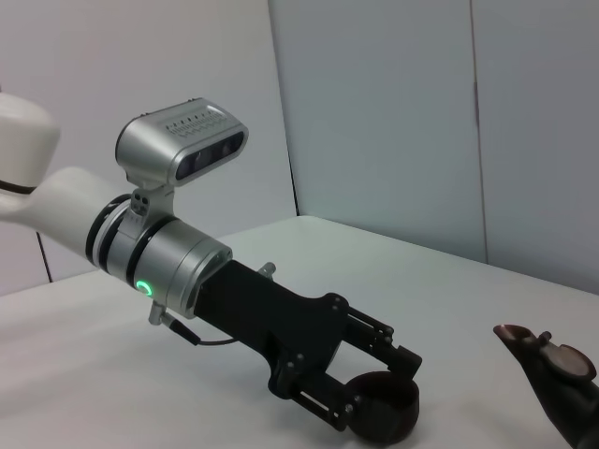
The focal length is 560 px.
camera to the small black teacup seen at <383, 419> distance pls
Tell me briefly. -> Approximately 34.2 cm.
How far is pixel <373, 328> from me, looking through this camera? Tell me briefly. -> 37.3 cm or so.
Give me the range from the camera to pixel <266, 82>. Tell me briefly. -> It's about 91.5 cm away.
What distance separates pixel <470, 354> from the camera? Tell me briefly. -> 45.8 cm, roughly.
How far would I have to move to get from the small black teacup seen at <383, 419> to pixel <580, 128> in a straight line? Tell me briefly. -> They're about 34.9 cm apart.
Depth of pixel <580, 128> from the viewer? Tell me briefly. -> About 53.1 cm.
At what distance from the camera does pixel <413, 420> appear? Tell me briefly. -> Pixel <413, 420> sits about 35.9 cm away.
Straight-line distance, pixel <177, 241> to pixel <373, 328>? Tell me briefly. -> Around 14.0 cm.
